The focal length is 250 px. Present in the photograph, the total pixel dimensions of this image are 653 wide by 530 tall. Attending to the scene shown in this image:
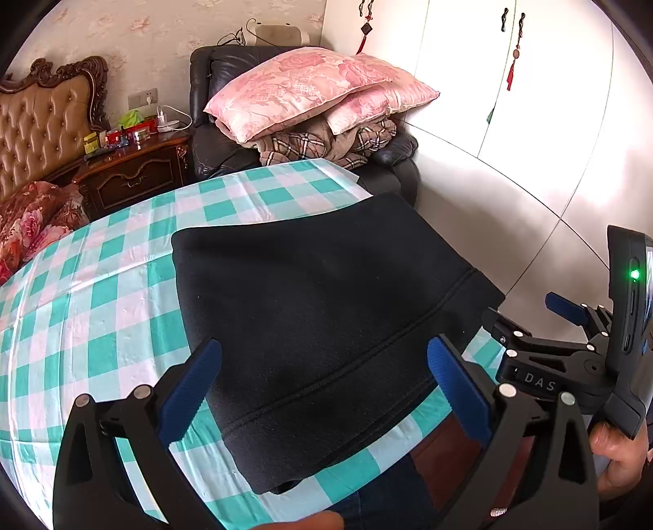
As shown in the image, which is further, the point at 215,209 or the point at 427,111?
the point at 427,111

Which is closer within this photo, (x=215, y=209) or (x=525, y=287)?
(x=215, y=209)

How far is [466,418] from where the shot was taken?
0.221ft

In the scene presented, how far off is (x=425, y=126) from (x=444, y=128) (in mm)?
102

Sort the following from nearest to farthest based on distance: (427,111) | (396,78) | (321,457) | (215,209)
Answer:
(321,457) → (215,209) → (396,78) → (427,111)

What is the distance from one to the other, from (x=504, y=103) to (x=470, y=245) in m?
0.61

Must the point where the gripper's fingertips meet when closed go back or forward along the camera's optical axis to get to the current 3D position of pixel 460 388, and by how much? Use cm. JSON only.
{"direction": "back", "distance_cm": 5.4}

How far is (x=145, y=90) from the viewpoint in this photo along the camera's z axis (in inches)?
32.28

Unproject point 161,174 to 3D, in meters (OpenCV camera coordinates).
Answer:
(-0.722, -0.415, 0.874)

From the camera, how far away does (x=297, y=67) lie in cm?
63.6

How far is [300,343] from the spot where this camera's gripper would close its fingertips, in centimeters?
8.4

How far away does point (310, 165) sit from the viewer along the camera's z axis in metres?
0.59

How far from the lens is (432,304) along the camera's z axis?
23.9 cm

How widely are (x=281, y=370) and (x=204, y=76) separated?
1290 millimetres

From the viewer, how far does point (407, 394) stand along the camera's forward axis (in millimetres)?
182

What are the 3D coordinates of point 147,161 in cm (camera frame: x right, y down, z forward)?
(-75.7, -45.5, 79.7)

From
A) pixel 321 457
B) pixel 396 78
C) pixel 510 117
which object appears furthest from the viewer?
pixel 396 78

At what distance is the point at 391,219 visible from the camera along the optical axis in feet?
1.01

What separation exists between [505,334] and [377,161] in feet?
3.13

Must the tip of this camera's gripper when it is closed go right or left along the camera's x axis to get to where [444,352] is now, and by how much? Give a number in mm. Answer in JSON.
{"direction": "right", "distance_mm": 50}

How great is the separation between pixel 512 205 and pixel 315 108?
2.548 feet

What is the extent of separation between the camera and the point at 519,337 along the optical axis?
128mm

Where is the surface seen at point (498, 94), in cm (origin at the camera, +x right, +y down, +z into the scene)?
(62.0, -62.9, 58.2)

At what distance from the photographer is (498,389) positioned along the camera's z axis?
0.06 m

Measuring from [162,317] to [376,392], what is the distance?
0.865 ft

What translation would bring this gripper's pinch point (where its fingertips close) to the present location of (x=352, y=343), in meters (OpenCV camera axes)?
(0.022, 0.028, 0.076)

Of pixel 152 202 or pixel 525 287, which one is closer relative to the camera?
pixel 152 202
